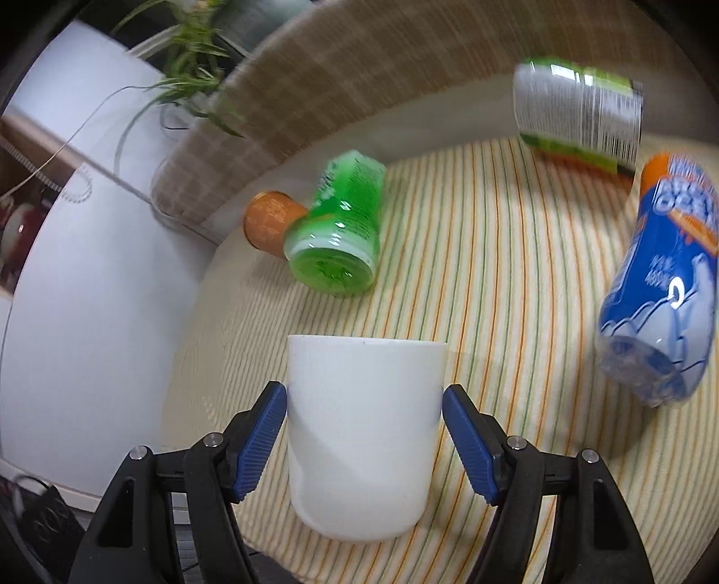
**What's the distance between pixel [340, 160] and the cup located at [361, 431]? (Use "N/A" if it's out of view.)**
22 cm

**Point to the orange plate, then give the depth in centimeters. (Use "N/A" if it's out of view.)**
N/A

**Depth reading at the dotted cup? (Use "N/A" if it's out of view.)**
N/A

